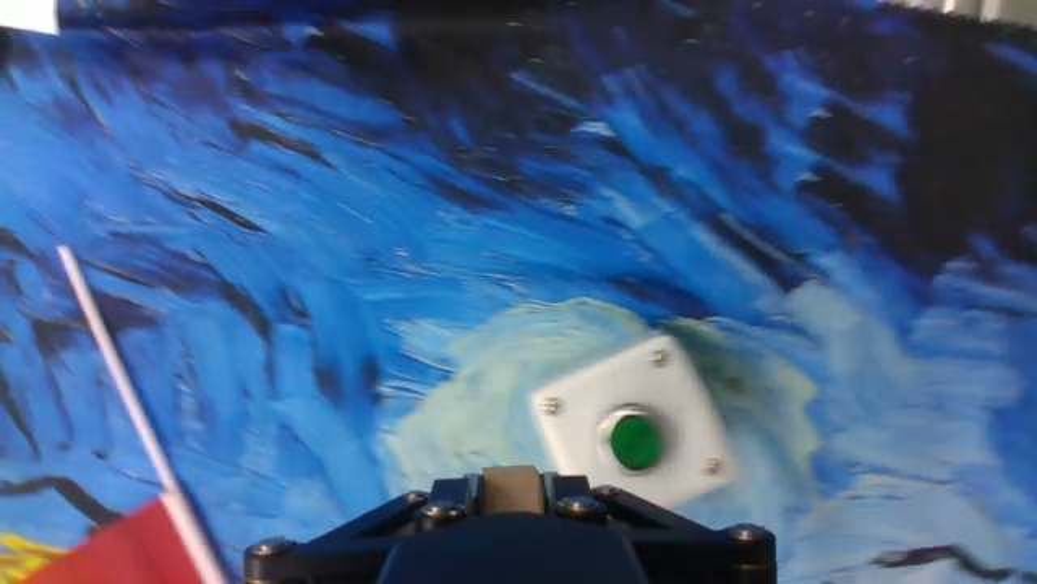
narrower than 4 cm, the green round button at pixel column 637, row 425? Return JSON.
Answer:
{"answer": true}
